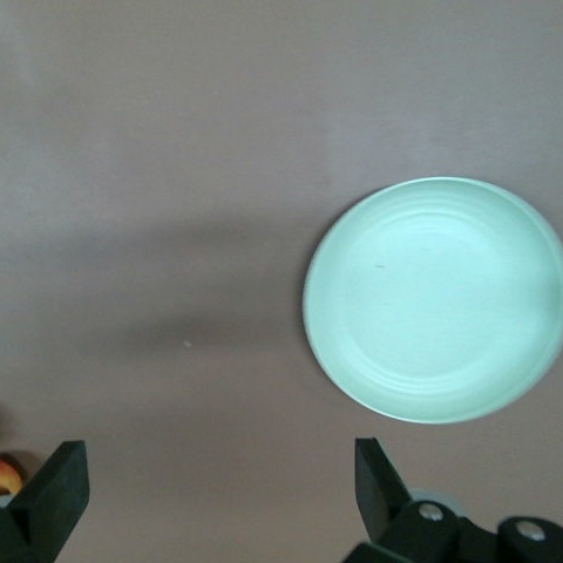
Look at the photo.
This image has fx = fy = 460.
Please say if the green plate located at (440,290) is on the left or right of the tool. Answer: Right.
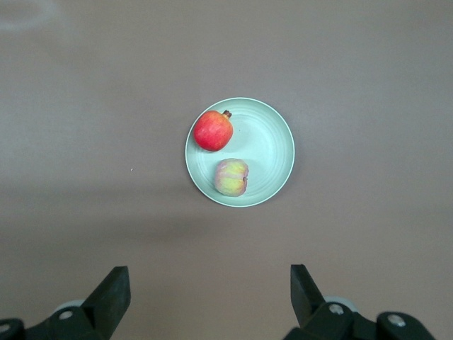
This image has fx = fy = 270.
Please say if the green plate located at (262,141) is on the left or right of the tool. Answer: Right.
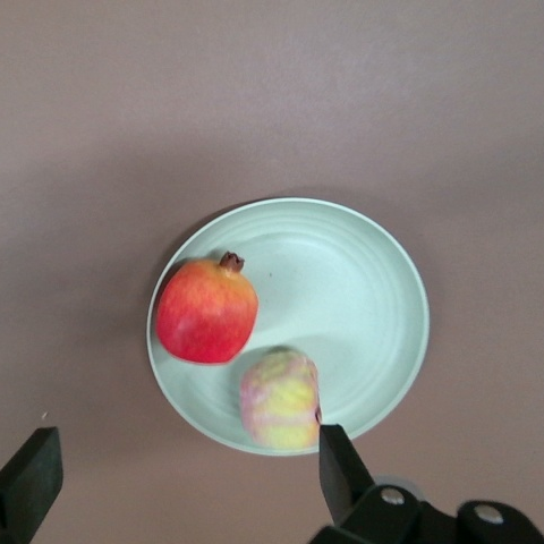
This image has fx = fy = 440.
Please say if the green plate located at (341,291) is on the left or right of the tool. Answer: Right.
